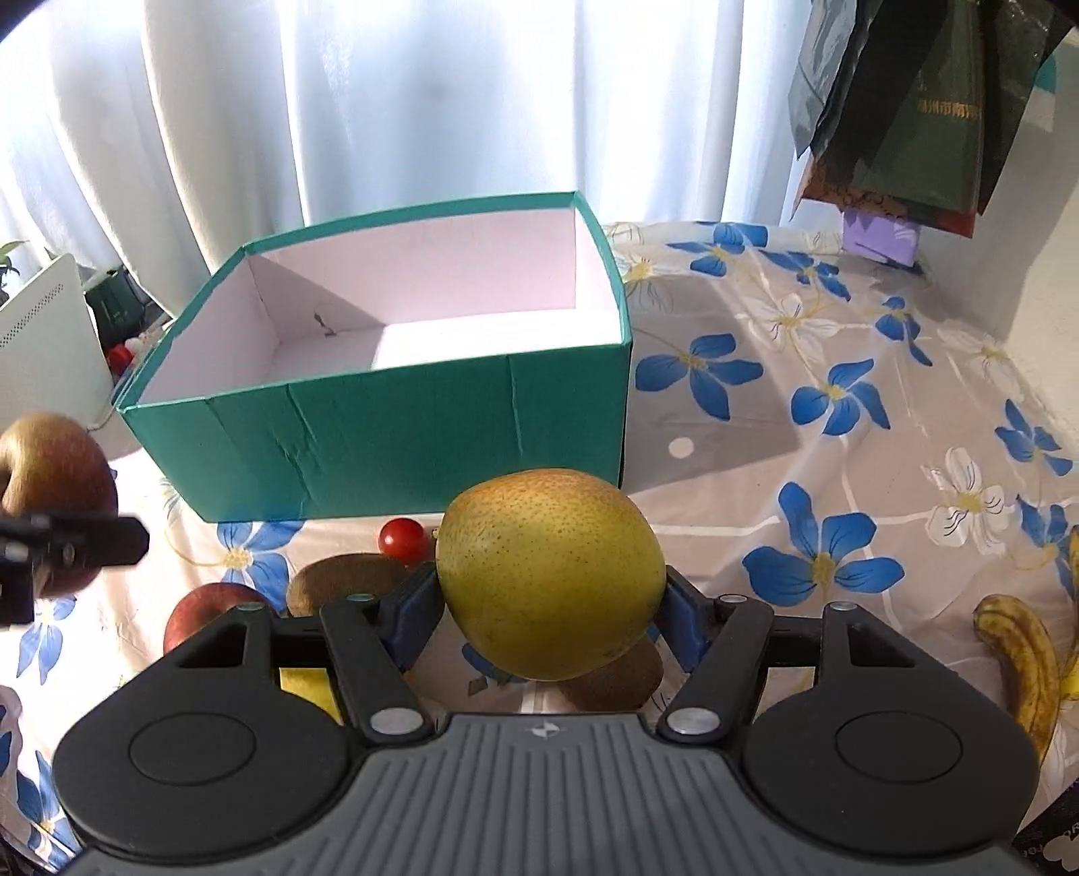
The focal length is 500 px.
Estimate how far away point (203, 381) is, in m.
0.30
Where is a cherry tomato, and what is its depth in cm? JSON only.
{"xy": [402, 540], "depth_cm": 25.3}
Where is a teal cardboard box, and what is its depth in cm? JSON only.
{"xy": [294, 341], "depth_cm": 41.5}
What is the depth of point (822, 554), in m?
0.25
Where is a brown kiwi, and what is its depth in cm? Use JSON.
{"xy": [324, 582], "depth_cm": 22.0}
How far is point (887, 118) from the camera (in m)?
0.25
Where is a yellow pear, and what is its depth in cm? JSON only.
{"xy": [552, 576], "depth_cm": 10.6}
